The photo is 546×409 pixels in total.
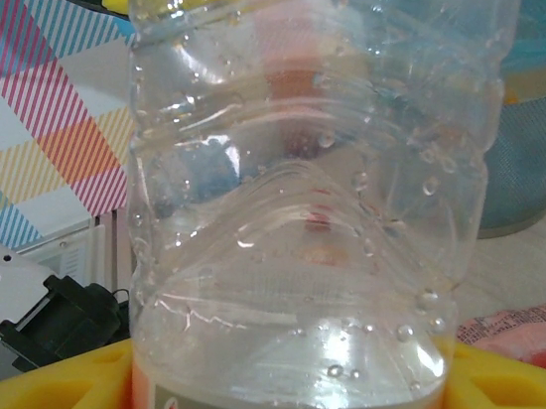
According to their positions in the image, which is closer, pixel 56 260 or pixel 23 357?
pixel 23 357

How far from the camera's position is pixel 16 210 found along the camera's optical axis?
23.90 inches

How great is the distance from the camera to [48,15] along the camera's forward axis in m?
0.473

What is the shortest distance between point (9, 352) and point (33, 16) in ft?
1.371

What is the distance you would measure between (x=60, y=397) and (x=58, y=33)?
53.8 cm

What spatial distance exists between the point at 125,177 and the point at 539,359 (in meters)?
0.579

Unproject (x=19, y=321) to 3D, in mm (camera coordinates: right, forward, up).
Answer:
(-202, 306, -93)

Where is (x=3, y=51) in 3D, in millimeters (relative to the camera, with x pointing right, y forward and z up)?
(-333, 480, 190)

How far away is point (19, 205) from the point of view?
0.604 metres

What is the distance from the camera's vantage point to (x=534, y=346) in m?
0.290

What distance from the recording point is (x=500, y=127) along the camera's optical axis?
331 millimetres

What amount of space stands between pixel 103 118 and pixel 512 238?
560mm

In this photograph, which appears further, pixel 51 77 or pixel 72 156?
pixel 72 156

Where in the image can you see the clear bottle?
(308,168)

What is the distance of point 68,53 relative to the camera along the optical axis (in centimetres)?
50.3

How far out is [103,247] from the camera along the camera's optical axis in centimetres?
59.2

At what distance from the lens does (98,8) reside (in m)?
0.118

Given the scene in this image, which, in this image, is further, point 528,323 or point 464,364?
point 528,323
